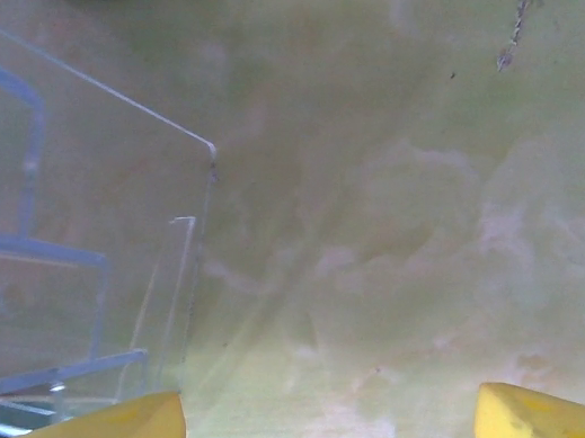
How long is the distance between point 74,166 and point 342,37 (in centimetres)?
8.6

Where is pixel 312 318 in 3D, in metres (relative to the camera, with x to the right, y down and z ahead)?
(0.006, 0.028, 0.125)

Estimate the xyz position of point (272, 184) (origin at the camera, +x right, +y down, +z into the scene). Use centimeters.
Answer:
(-0.6, -1.0, 12.8)

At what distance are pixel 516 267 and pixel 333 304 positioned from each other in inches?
2.03

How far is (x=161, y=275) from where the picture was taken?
0.433 ft

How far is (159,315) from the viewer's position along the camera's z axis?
132 millimetres

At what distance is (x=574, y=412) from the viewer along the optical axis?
71 millimetres

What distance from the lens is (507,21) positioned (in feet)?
0.384

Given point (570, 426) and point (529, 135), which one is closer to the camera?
point (570, 426)

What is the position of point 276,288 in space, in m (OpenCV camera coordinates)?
(-0.004, 0.020, 0.127)

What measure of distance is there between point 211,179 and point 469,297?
8.1 cm

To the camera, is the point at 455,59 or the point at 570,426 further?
the point at 455,59

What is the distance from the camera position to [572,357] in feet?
0.368

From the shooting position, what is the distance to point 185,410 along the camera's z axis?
131mm

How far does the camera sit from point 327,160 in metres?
0.125

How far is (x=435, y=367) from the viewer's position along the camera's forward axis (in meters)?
0.118

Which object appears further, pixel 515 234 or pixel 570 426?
pixel 515 234

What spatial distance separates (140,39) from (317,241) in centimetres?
8.0

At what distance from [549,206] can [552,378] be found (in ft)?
0.155

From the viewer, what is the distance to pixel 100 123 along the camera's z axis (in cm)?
13.4
